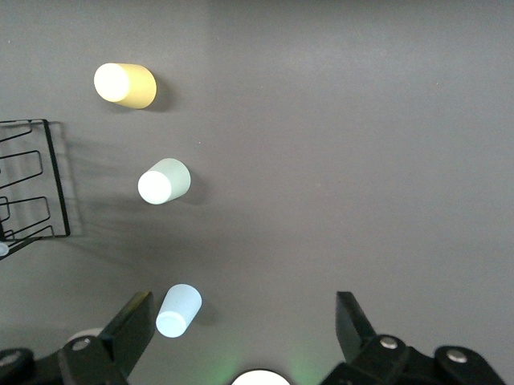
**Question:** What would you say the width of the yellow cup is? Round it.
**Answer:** 3 inches.

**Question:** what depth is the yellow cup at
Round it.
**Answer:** 19 inches.

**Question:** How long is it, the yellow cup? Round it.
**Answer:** 4 inches.

